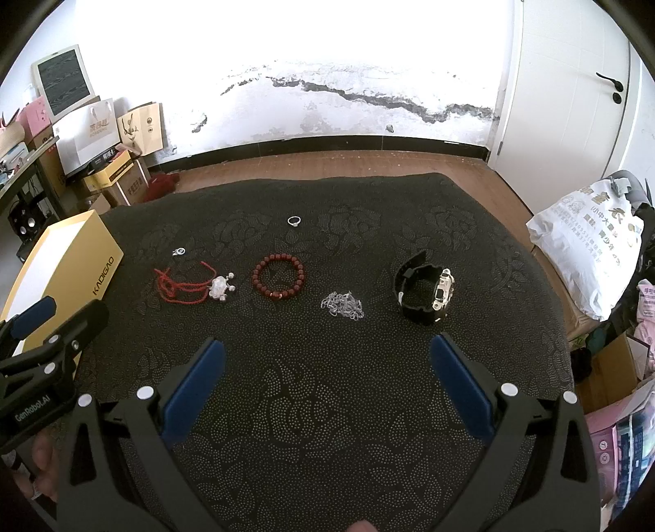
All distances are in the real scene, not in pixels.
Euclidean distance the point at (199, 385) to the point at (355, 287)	8.9 inches
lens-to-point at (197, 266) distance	12.6 inches
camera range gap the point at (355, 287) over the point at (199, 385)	8.3 inches
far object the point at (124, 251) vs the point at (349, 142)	the point at (349, 142)
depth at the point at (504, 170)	50.4 inches
